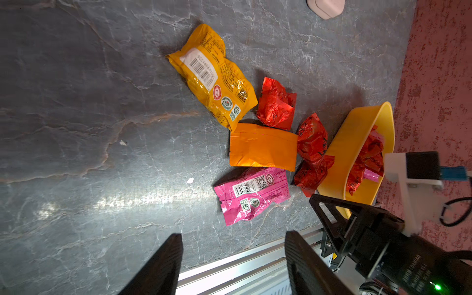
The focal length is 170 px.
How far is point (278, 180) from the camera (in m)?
0.242
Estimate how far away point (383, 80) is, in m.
0.488
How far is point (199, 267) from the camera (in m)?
0.224
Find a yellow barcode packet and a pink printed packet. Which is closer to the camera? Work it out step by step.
Yellow barcode packet: at (220, 86), depth ≈ 18.1 cm
Pink printed packet: at (246, 195), depth ≈ 21.8 cm
Comparison: 18.1 < 21.8
Closer: yellow barcode packet
